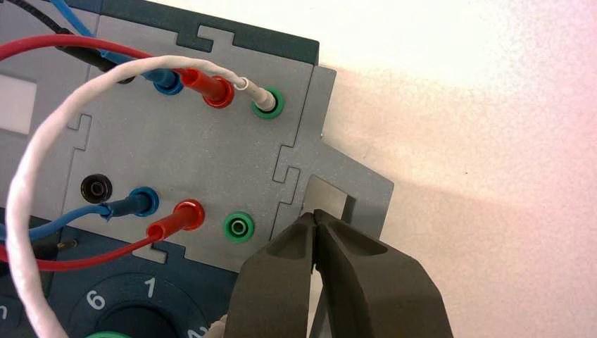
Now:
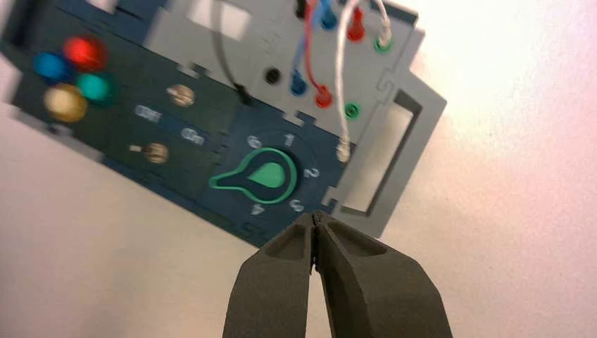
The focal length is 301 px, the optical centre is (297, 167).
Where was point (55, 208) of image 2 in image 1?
out of view
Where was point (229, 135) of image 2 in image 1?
[52, 295]
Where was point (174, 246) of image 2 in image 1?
out of view
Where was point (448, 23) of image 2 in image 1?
[379, 26]
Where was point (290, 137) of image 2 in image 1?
[151, 283]
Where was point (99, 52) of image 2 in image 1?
out of view
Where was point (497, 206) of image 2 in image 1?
[491, 267]
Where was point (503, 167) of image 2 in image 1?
[490, 214]
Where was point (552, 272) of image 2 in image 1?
out of view
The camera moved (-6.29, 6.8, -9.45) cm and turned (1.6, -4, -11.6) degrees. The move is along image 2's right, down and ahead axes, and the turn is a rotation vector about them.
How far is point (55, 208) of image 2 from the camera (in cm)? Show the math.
Match in image 1: out of view, so can't triangulate
Depth by eye ≈ 35.1 cm
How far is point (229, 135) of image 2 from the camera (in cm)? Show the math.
Match in image 1: (52, 295)
Lens distortion: small
With the camera's turn undone = (52, 295) rotated by (-1.6, 4, 11.6) degrees = (63, 250)
Parallax in x = 63 − 229 = -166 px
Pixels from centre = 63 − 297 = -234 px
Depth = (focal length × move right − pixels from centre × move ahead) / parallax = (301 × (-6.29) − (-234) × (-9.45)) / (-166) = (-1893.29 − 2211.3) / (-166) = -4104.59 / (-166) = 24.7 cm
